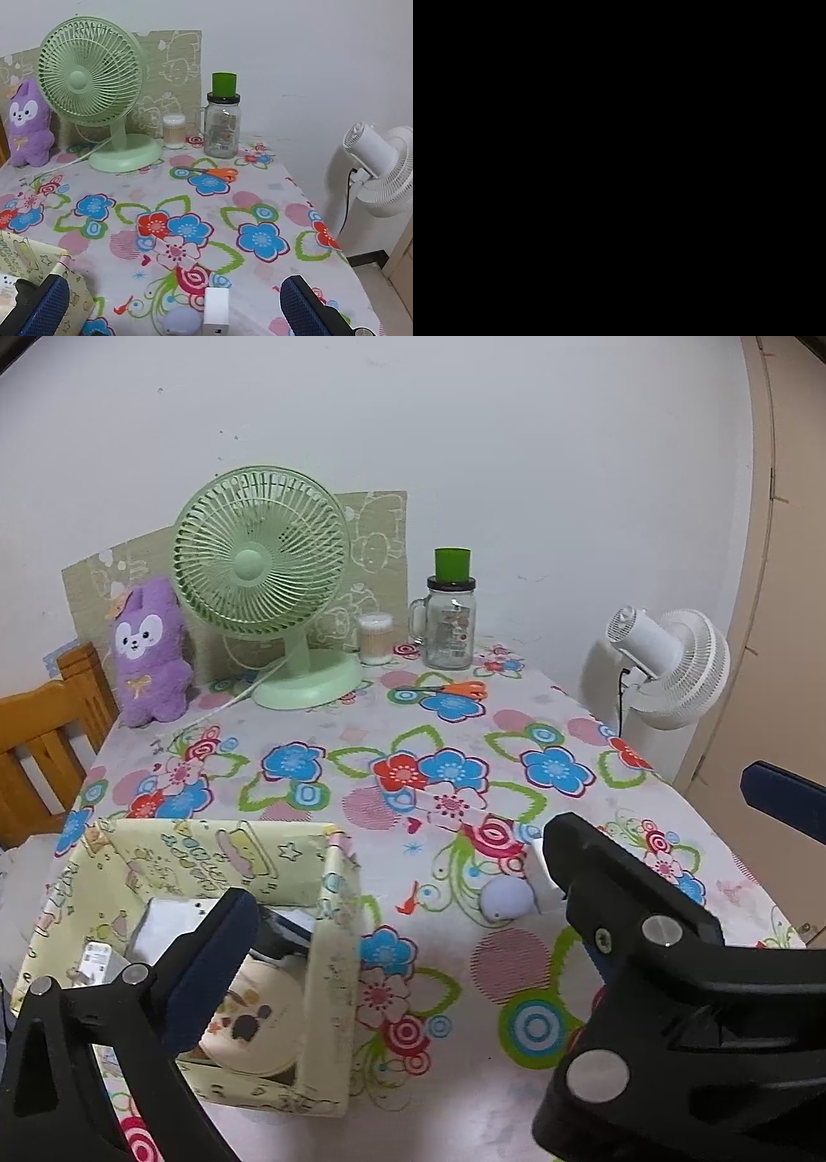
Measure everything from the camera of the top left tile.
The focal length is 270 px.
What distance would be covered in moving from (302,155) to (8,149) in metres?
0.89

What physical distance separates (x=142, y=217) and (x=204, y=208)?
0.11 meters

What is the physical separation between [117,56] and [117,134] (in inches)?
8.27

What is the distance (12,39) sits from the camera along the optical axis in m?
0.50

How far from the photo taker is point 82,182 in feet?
1.67

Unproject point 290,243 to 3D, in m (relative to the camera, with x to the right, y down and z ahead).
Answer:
(0.129, 0.110, 0.381)

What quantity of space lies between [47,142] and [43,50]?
251 mm

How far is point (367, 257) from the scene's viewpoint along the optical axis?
1.19 meters

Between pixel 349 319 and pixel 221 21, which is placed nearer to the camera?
pixel 349 319

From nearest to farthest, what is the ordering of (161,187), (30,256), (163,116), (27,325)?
(27,325)
(30,256)
(161,187)
(163,116)

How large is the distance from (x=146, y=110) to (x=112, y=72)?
0.26m

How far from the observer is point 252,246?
37.3 centimetres

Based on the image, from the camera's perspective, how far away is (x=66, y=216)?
16.07 inches

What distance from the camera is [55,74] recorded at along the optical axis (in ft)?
1.34

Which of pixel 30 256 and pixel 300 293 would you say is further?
pixel 30 256

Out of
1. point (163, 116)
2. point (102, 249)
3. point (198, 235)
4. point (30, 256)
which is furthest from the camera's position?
point (163, 116)

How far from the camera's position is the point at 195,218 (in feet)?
1.40

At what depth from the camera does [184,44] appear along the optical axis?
61.2 centimetres

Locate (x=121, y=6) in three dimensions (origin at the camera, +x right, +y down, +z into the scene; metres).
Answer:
(-0.185, -0.394, 0.538)

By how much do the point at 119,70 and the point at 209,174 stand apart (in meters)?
0.27

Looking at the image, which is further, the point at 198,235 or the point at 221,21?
the point at 221,21

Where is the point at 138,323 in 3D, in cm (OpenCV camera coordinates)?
(-7.4, 17.2, 25.7)

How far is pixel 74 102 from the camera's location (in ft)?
1.43
